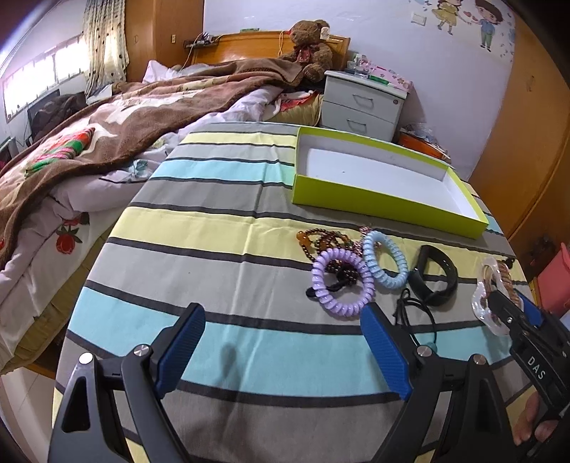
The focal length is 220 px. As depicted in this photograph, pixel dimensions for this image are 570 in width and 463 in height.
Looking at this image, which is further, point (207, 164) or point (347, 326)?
point (207, 164)

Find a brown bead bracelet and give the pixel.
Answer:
[320, 240]

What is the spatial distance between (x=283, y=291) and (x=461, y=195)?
0.33 metres

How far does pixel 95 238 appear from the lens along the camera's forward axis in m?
0.36

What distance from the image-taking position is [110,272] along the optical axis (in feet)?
0.49

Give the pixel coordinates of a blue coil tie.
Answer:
(386, 261)

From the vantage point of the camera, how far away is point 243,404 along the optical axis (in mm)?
106

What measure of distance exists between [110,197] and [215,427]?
45.4cm

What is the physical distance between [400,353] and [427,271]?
151mm

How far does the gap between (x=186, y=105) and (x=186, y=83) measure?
0.46 meters

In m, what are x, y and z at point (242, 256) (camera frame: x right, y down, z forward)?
(-0.032, 0.009, 0.176)

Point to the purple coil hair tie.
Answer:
(341, 281)

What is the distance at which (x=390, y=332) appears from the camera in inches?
3.25

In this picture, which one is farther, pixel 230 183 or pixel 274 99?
pixel 274 99

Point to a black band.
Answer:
[432, 278]

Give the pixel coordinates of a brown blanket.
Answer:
[106, 124]

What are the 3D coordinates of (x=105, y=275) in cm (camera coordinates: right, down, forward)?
(-15.7, 2.7, 14.8)

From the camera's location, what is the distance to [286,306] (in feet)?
0.50

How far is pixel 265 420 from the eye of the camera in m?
0.10

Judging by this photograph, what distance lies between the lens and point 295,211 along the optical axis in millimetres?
215

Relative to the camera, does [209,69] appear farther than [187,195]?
Yes

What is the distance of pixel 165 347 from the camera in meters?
0.07
